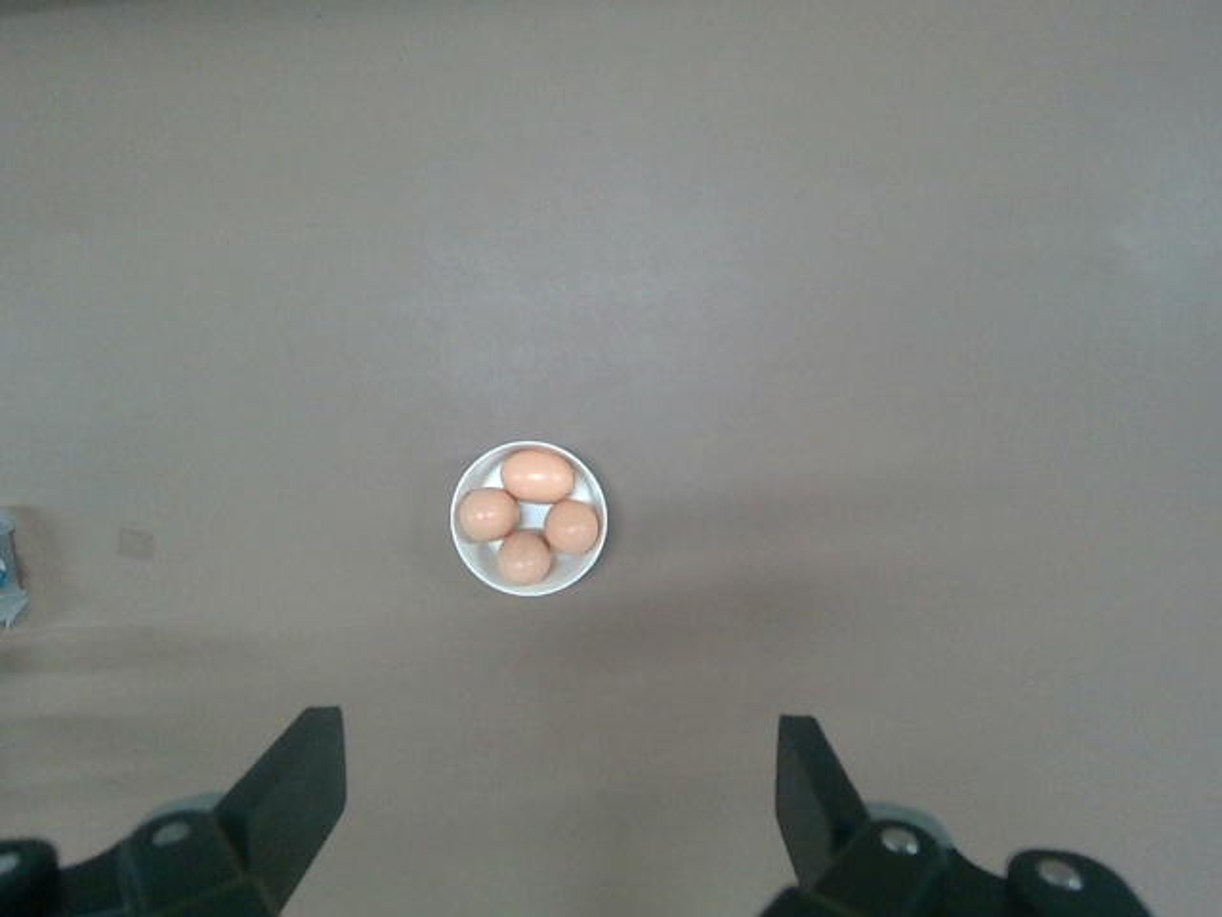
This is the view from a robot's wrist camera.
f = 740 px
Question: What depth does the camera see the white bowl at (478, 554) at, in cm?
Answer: 57.5 centimeters.

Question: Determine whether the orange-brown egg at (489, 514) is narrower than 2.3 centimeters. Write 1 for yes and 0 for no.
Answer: 0

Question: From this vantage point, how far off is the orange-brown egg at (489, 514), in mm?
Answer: 559 millimeters.

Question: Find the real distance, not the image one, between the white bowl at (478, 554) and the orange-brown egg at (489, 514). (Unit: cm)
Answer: 3.8 centimeters.

